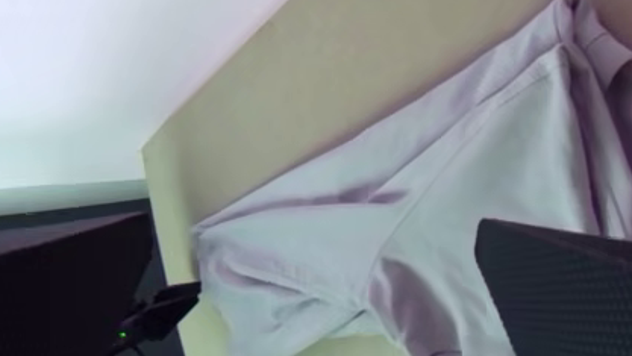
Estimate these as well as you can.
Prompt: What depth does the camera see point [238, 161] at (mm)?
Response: 617 mm

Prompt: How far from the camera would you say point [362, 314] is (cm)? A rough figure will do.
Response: 42 cm

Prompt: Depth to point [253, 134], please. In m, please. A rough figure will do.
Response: 0.57 m

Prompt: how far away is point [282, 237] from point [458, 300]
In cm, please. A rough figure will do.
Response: 20 cm

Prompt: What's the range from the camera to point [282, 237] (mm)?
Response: 484 mm

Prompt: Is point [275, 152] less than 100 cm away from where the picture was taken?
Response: yes

